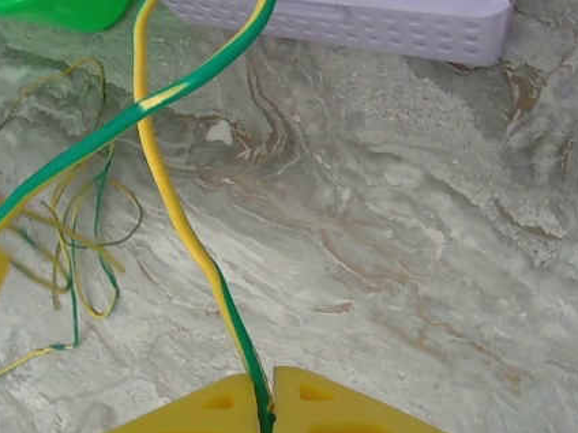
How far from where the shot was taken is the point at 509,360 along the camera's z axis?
293 millimetres

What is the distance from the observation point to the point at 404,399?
30.5 cm

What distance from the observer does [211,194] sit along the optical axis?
0.371m

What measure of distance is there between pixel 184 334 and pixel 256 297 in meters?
0.056

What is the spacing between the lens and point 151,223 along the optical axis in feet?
1.247

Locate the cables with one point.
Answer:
[72, 210]

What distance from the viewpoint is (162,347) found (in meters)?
0.356

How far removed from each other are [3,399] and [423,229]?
1.064ft

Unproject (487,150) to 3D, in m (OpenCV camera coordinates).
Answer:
(0.117, -0.039, 0.321)

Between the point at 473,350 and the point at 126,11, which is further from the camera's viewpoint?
the point at 126,11

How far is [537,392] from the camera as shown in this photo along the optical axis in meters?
0.286

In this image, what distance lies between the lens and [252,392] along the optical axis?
82mm

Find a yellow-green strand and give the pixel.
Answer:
(145, 101)

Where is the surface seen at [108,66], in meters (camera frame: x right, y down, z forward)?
(-0.149, -0.125, 0.427)

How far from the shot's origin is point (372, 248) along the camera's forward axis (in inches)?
12.94

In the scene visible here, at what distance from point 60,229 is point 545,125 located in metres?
0.344

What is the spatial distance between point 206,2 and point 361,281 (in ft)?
0.694

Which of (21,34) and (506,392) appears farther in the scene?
(21,34)

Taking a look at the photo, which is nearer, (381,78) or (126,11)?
(381,78)
